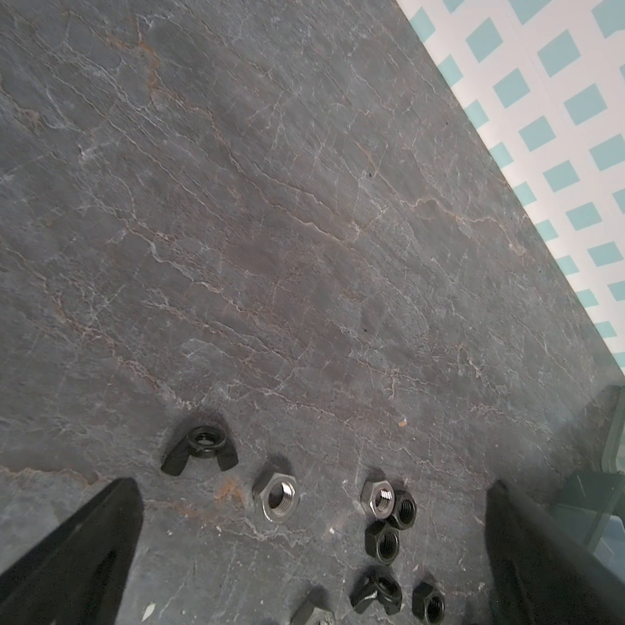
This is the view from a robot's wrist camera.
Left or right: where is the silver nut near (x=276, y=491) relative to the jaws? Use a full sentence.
With respect to the fingers, the silver nut near (x=276, y=491) is located on the left.
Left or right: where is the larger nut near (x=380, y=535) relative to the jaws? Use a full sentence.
With respect to the fingers, the larger nut near (x=380, y=535) is located on the right.
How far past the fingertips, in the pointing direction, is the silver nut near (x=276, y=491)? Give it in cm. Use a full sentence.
To be level with the silver nut near (x=276, y=491), the gripper must still advance 7.5 centimetres.
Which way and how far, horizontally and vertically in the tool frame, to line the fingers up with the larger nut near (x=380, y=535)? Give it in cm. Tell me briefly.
You'd move 4.7 centimetres right and 13.9 centimetres down.
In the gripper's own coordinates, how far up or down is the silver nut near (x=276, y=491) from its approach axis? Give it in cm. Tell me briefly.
Move the gripper 9.8 centimetres down.
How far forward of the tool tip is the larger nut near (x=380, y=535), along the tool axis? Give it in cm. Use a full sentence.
For the fingertips to be even with the larger nut near (x=380, y=535), the arm must advance 7.6 centimetres.
